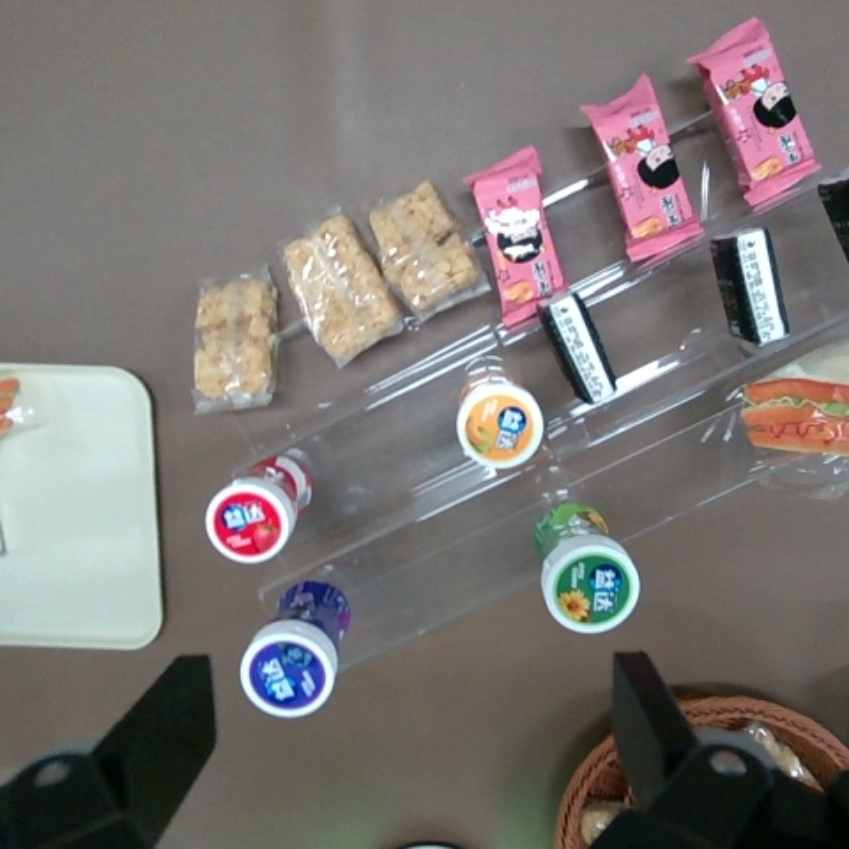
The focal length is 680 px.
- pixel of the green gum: (591,581)
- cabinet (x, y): No cabinet in view
